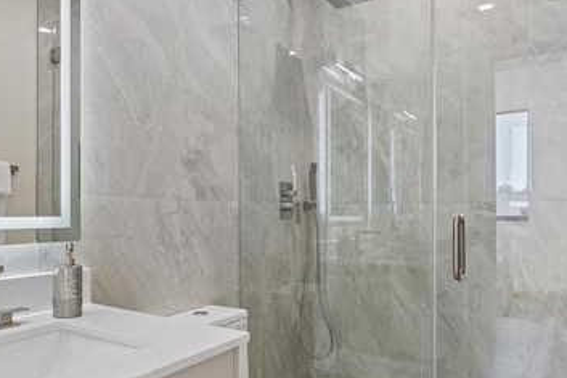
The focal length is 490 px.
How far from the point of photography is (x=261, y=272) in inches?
87.9

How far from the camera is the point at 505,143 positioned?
2.18 m

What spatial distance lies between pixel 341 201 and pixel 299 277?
42 centimetres

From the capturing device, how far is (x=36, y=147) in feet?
4.10

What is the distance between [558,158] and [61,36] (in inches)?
75.3

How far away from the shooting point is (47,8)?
1.30 meters

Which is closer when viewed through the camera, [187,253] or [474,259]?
[187,253]

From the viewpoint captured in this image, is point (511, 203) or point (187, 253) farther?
point (511, 203)

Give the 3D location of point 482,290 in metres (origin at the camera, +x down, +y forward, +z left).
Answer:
(0.44, 2.18, -0.83)

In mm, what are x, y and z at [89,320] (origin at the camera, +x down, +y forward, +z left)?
(319, 1106, 472)

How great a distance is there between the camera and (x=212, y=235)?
197 cm

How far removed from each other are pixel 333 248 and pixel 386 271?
10.6 inches

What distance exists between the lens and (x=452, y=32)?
2.17 meters

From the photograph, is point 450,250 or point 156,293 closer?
point 156,293

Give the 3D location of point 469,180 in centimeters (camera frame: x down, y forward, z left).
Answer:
(-3, 217, -76)

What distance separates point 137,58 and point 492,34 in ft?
4.86

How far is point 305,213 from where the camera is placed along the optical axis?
7.84 ft

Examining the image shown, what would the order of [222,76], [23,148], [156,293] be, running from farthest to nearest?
1. [222,76]
2. [156,293]
3. [23,148]

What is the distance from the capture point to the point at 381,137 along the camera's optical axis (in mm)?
2267

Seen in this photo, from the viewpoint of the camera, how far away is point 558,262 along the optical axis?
6.98 feet

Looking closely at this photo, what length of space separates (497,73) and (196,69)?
125 centimetres

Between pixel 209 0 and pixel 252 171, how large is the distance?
29.2 inches

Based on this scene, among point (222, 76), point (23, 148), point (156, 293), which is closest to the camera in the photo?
point (23, 148)
